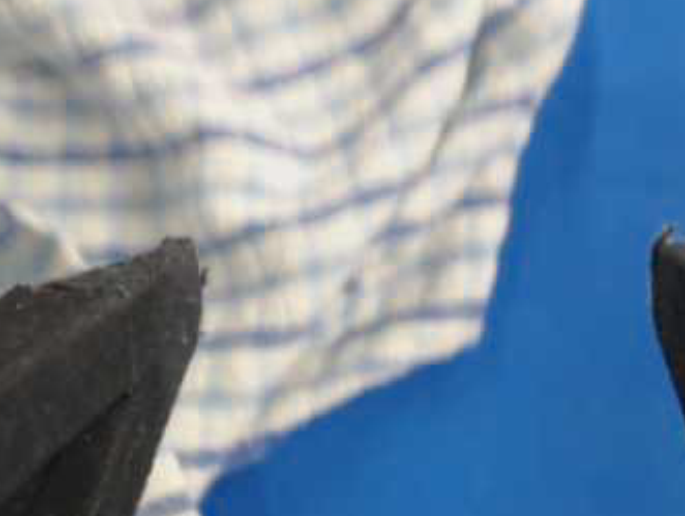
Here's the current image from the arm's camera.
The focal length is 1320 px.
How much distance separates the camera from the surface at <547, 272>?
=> 13.4 inches.
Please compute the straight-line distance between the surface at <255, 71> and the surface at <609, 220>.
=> 3.9 inches.
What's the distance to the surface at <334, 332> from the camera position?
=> 12.6 inches.
